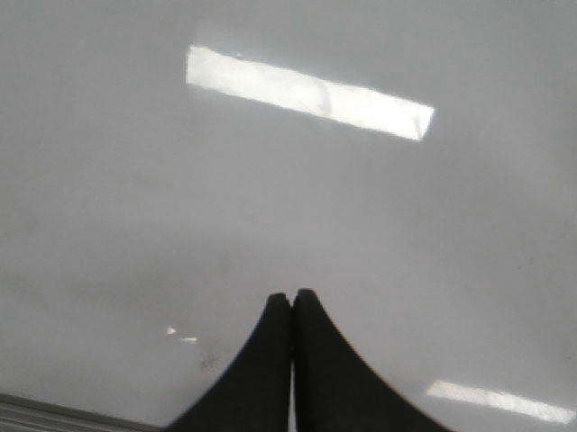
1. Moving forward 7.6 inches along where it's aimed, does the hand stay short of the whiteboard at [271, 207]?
No.
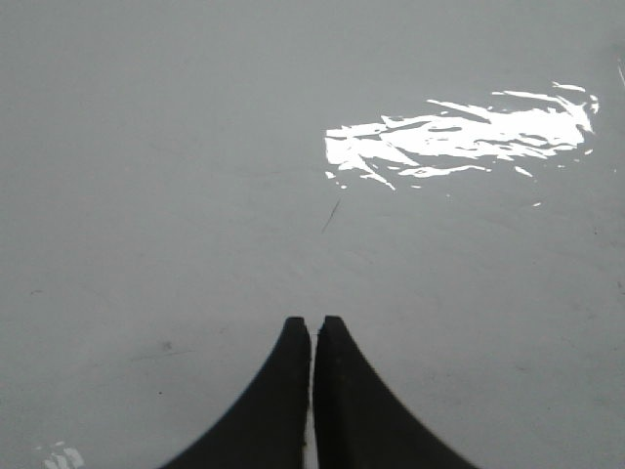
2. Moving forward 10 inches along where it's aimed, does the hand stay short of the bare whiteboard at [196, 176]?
No.
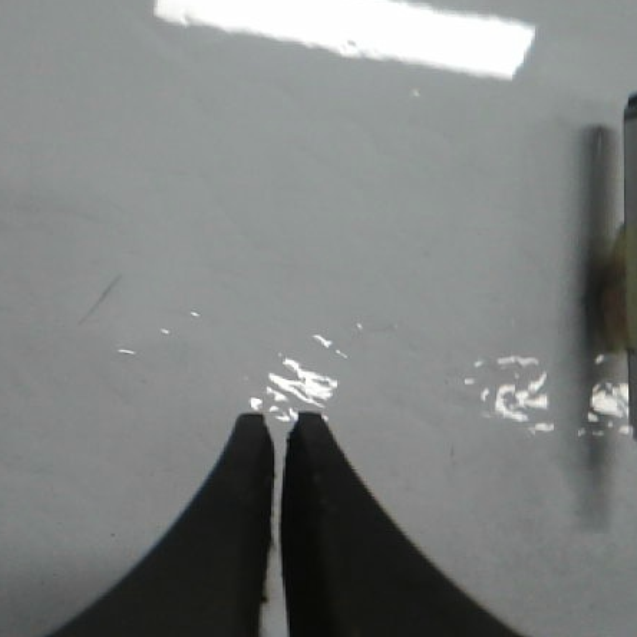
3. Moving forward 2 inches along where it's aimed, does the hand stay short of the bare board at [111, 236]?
Yes.
